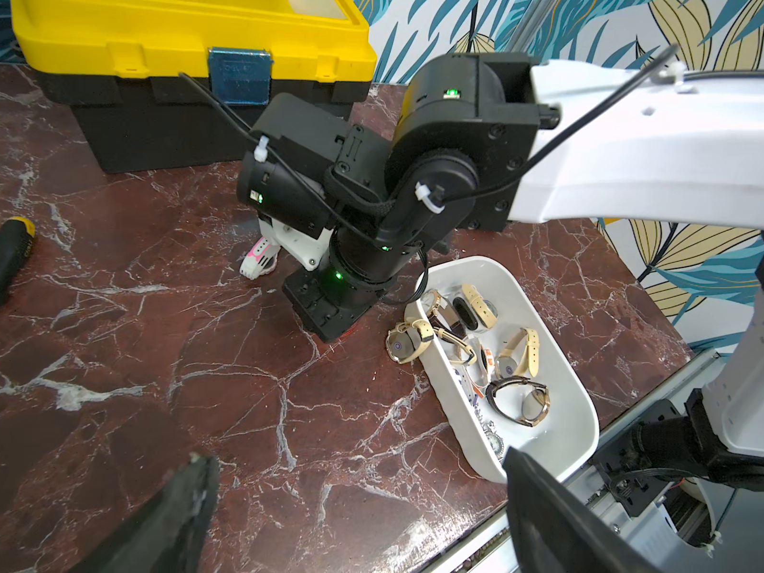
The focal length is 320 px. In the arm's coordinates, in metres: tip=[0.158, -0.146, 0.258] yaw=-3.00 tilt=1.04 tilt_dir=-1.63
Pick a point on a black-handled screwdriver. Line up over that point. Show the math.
Black-handled screwdriver: at (12, 241)
Where the gripper would land: (273, 482)
Offset right in the picture: about -0.275 m
Offset up in the picture: about 0.189 m
Picture right, in the arm's axes = (cos(yaw), sin(yaw)) = (cos(-3.00), sin(-3.00)) = (-0.990, -0.141)
Picture up, in the arm's axes = (-sin(yaw), cos(yaw)) = (0.141, -0.990)
Move = offset right * picture right + offset up * picture up = -0.275 * (-0.990, -0.141) + 0.189 * (0.141, -0.990) = (0.299, -0.148) m
Goal = tip + move = (0.158, -0.146) + (0.299, -0.148) = (0.457, -0.294) m
Length of the move = sqrt(0.299^2 + (-0.148)^2) = 0.334 m
Lined up before moving (within 0.02 m)? 0.334 >= 0.02, so no
